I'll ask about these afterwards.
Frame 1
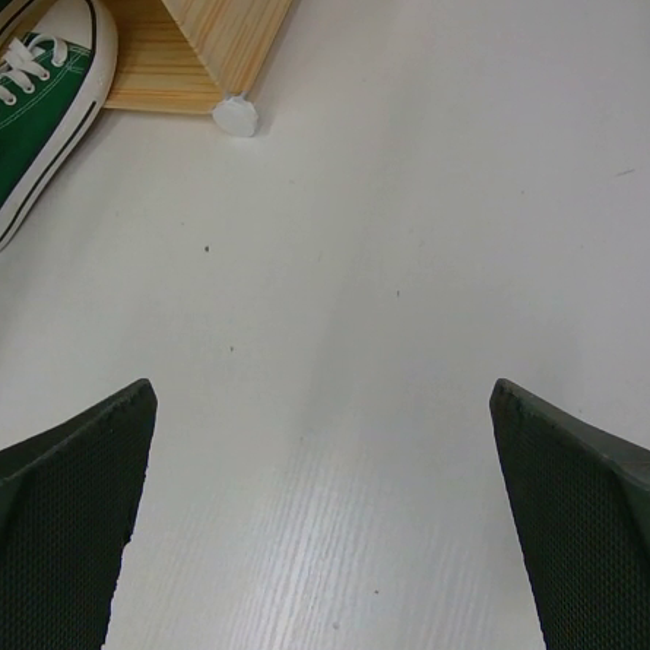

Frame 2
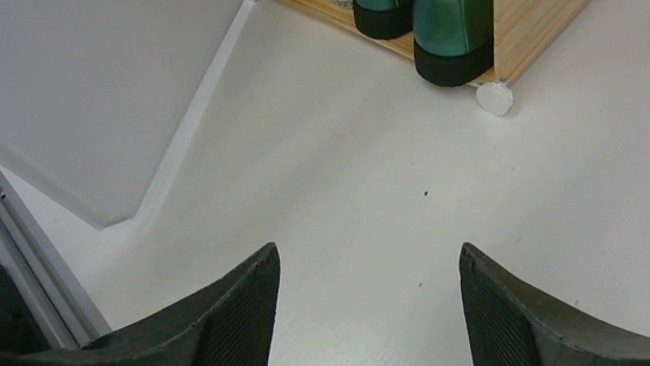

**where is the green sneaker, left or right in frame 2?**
right

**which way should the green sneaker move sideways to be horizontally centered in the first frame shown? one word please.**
right

